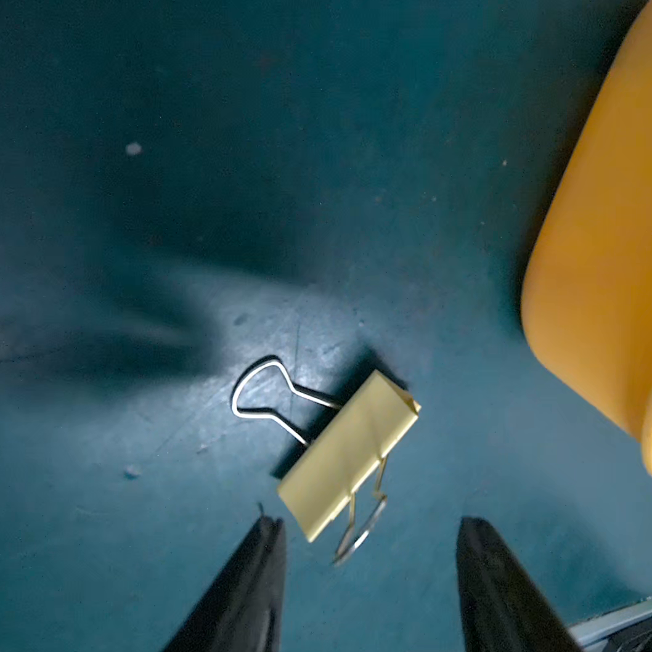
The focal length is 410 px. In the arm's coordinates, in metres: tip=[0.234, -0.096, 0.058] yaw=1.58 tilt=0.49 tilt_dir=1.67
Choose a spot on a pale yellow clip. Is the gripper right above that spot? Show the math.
Pale yellow clip: at (347, 453)
Where the gripper would land: (302, 413)
Gap right in the image ≈ 0.011 m
Gap up in the image ≈ -0.010 m
Image right, in the arm's axes = (cos(yaw), sin(yaw)) = (cos(1.58), sin(1.58)) = (-0.009, 1.000)
Image up, in the arm's axes = (-sin(yaw), cos(yaw)) = (-1.000, -0.009)
Move = gap right * image right + gap up * image up = 0.011 * (-0.009, 1.000) + (-0.010) * (-1.000, -0.009) = (0.010, 0.011) m
Target = tip + move = (0.234, -0.096) + (0.010, 0.011) = (0.244, -0.085) m
Distance to move = sqrt(0.010^2 + 0.011^2) = 0.015 m
Lined up (within 0.02 m)? 0.015 < 0.02, so yes
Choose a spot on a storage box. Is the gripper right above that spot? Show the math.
Storage box: at (613, 219)
Where the gripper would land: (302, 413)
Gap right in the image ≈ 0.086 m
Gap up in the image ≈ 0.058 m
Image right, in the arm's axes = (cos(yaw), sin(yaw)) = (cos(1.58), sin(1.58)) = (-0.009, 1.000)
Image up, in the arm's axes = (-sin(yaw), cos(yaw)) = (-1.000, -0.009)
Move = gap right * image right + gap up * image up = 0.086 * (-0.009, 1.000) + 0.058 * (-1.000, -0.009) = (-0.059, 0.085) m
Target = tip + move = (0.234, -0.096) + (-0.059, 0.085) = (0.175, -0.011) m
Distance to move = sqrt((-0.059)^2 + 0.085^2) = 0.103 m
Lined up (within 0.02 m)? 0.103 >= 0.02, so no
